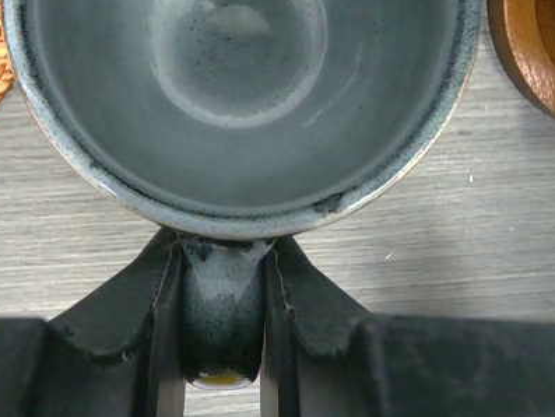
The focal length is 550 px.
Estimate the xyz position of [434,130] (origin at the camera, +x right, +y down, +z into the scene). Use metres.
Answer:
(0.025, -0.013, 0.091)

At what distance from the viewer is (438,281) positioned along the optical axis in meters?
0.227

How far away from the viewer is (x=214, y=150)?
111 mm

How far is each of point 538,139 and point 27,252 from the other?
0.197 meters

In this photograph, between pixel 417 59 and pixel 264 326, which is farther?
pixel 417 59

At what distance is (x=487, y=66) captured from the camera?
7.74 inches

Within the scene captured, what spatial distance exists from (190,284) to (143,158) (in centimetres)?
2.5

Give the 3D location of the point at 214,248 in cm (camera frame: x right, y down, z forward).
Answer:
(-1.3, 0.8, 11.1)

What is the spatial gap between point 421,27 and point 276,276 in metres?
0.052

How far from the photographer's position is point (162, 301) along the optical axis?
0.088 m

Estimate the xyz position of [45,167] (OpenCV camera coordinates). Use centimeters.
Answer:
(-8.5, -1.5, 19.3)

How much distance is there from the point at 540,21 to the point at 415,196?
73 millimetres

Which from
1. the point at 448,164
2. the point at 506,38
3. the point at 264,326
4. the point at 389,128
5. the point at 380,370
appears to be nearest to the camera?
the point at 380,370

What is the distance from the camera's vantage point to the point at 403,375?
1.34 inches

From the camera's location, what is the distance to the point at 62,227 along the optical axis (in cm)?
20.2

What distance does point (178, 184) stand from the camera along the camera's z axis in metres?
0.099

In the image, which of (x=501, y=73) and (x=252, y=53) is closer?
(x=252, y=53)

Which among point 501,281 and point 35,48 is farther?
point 501,281

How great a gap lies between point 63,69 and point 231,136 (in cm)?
3.7

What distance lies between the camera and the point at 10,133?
18.8cm

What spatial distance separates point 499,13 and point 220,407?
0.185 m

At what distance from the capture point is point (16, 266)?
0.677ft

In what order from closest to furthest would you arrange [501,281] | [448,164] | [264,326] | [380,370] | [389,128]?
[380,370] < [264,326] < [389,128] < [448,164] < [501,281]
